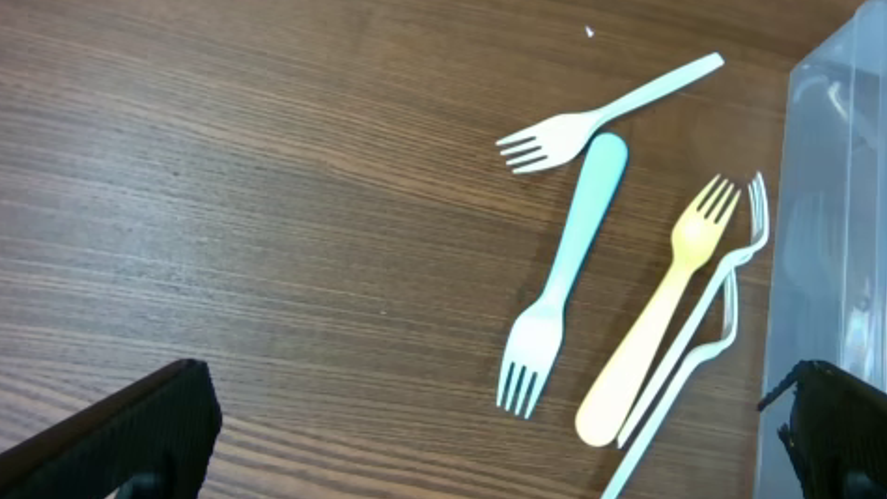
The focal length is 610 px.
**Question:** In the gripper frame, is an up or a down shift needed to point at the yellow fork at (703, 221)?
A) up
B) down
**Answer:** B)

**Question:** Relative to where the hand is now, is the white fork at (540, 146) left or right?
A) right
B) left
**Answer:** A)

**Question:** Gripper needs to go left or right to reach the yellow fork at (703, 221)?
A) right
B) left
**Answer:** A)

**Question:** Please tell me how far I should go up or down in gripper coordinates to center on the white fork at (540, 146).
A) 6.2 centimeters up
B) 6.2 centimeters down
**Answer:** B)

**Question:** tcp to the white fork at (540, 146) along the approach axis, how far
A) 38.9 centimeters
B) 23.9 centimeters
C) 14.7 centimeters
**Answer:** B)

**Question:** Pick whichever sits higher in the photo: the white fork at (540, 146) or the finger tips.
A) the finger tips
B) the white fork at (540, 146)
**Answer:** B)

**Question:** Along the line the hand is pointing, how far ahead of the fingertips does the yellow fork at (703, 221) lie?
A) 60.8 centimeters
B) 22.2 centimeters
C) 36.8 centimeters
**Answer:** B)

